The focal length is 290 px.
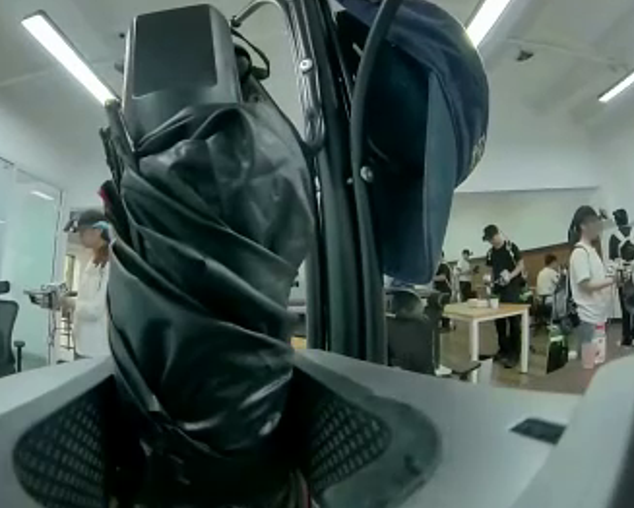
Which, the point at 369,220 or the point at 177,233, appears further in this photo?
the point at 369,220

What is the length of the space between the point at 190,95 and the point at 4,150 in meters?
3.643

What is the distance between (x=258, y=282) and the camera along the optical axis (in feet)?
0.282

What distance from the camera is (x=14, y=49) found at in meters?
1.292

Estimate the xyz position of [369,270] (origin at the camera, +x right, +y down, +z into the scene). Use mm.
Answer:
(35, 11, 209)

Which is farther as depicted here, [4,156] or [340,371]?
[4,156]

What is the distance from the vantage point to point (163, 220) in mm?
70

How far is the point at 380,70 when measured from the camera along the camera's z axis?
0.205 m

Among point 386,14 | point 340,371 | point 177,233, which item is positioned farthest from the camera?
point 386,14

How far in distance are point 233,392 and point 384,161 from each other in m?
0.194

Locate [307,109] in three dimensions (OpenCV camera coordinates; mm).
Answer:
(-3, -111, 215)

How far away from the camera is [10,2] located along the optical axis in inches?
36.91

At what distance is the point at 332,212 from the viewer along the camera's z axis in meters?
0.218

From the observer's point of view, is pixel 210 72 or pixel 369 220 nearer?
pixel 210 72

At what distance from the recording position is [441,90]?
0.189 metres

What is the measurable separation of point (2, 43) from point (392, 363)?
168.87 inches

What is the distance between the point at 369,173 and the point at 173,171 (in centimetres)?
16.7

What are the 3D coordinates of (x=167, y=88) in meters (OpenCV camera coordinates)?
(-0.046, -0.054, 0.076)

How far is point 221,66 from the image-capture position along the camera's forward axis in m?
0.081

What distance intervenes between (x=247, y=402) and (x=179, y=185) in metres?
0.068

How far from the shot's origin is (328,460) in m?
0.086

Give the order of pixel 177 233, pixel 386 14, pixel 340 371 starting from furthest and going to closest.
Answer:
pixel 386 14 → pixel 340 371 → pixel 177 233

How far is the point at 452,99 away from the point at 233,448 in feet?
0.770
